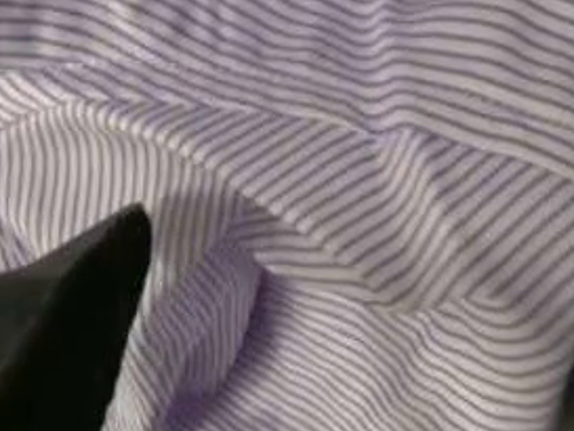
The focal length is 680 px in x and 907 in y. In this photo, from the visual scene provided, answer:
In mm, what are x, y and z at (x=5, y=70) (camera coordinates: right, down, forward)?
(-59, -23, 152)

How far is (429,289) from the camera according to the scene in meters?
0.132

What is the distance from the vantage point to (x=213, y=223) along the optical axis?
0.471 ft

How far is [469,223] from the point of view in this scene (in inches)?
5.00

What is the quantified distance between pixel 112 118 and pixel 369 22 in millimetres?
53

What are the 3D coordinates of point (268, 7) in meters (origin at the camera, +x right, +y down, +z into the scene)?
(-0.003, -0.031, 0.137)

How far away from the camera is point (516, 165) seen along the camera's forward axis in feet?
0.407

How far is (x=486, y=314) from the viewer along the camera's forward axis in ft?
0.422

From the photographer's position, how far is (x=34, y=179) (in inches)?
6.04

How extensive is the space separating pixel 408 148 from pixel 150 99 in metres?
0.053

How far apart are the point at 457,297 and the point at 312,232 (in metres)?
0.030

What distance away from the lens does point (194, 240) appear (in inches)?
5.75

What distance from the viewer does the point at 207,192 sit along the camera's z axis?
14.0 centimetres

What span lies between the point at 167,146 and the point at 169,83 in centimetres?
1.1
